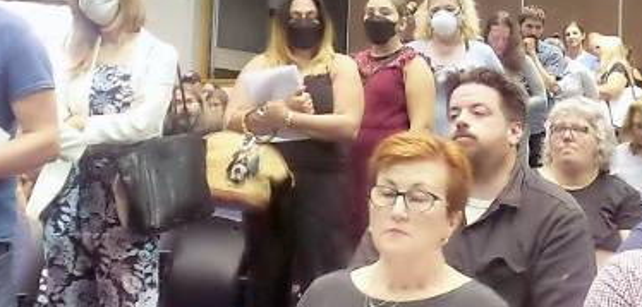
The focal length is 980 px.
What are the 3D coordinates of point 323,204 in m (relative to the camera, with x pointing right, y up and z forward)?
(0.01, -0.14, 2.73)

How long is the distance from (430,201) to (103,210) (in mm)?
1202

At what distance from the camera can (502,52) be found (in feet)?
13.1

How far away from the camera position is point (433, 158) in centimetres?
168

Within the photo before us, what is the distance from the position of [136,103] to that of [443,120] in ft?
3.24

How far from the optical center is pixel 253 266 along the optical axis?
2.82 meters

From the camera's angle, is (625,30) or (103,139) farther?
(625,30)

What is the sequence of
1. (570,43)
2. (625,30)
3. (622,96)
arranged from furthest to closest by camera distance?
(625,30) > (570,43) > (622,96)

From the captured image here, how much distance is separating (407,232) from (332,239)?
3.64 ft

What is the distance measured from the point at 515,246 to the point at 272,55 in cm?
113

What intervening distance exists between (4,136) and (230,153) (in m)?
1.26

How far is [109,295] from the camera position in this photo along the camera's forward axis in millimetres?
2599

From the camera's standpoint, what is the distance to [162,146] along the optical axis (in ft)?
8.43

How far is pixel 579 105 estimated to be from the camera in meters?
2.91

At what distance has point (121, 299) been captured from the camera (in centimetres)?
259

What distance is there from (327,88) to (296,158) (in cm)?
21

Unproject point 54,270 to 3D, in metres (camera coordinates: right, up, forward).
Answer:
(-0.68, -0.30, 2.60)

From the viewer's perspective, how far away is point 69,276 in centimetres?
261

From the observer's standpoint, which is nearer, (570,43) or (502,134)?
(502,134)

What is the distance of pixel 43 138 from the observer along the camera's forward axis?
1894mm

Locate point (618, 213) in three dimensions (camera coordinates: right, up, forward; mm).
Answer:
(882, -178, 2829)

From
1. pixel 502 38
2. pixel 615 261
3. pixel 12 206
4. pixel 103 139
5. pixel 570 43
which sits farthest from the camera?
pixel 570 43
